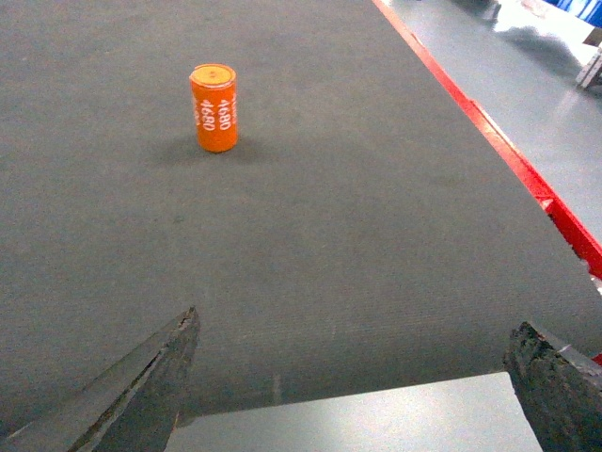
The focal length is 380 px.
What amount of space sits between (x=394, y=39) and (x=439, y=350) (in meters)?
0.62

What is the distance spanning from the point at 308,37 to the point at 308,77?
0.526 feet

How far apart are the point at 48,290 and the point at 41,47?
16.90 inches

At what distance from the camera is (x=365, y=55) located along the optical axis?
63.9 centimetres

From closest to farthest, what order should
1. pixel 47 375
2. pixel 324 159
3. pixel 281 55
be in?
pixel 47 375 < pixel 324 159 < pixel 281 55

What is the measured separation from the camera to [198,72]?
364 millimetres

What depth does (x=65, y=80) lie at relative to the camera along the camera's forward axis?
47.0 cm

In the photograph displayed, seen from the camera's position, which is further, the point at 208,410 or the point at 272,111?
the point at 272,111

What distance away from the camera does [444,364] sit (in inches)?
11.60

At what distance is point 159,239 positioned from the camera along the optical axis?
12.42 inches

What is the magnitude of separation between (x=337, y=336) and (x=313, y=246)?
84 millimetres

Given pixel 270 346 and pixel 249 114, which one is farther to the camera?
pixel 249 114

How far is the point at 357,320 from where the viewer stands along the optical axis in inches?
11.38

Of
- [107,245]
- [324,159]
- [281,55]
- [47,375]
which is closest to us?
[47,375]

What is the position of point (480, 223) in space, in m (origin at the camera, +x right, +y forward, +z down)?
(0.174, 0.374, -0.008)

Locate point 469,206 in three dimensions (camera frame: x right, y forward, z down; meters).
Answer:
(0.170, 0.391, -0.027)

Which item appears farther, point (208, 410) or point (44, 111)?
point (44, 111)

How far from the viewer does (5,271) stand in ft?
0.92

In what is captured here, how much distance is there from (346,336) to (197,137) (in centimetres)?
26.8

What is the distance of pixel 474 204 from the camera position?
0.39 metres

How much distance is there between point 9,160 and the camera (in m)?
0.36

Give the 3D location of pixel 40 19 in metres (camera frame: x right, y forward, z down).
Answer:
(-0.417, 0.581, -0.333)

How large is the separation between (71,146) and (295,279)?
0.913 ft
